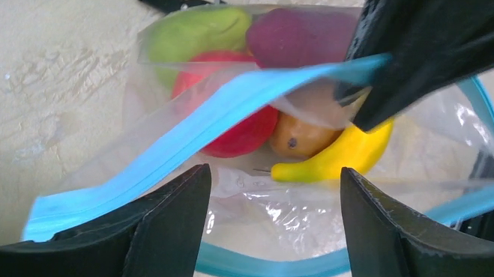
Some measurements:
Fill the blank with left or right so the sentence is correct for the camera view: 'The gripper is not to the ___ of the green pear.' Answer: left
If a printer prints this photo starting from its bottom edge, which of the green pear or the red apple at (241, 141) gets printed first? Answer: the red apple
